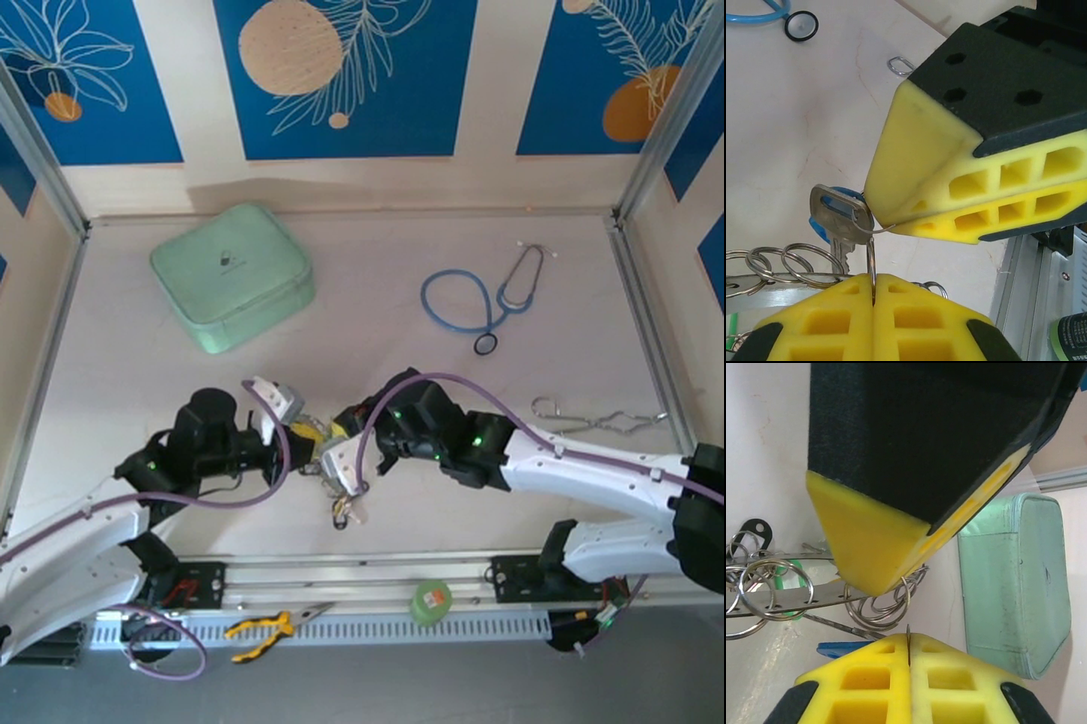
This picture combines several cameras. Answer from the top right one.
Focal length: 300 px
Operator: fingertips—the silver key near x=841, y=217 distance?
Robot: 28 millimeters
